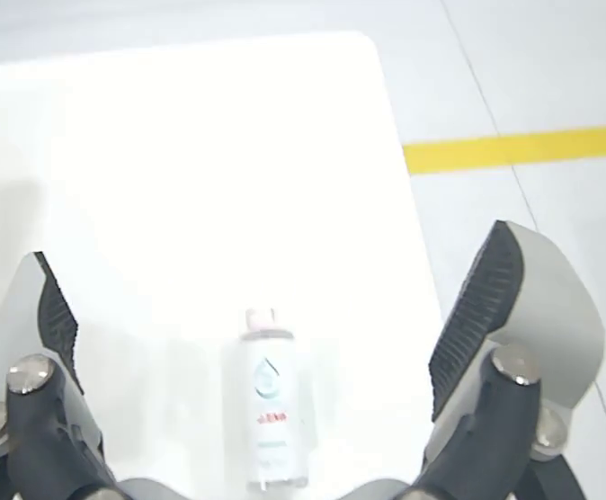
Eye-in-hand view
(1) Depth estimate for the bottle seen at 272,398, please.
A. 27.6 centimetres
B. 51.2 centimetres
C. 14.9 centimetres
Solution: A. 27.6 centimetres
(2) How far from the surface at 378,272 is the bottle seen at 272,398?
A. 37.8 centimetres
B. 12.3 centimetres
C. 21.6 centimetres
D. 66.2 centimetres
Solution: B. 12.3 centimetres
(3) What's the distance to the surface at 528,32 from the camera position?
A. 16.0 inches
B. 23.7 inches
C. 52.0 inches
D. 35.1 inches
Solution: C. 52.0 inches
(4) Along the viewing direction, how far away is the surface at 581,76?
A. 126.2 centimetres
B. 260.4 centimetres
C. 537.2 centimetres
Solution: A. 126.2 centimetres
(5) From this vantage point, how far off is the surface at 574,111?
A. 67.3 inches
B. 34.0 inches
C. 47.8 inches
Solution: C. 47.8 inches
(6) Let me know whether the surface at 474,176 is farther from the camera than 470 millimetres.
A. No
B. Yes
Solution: B. Yes
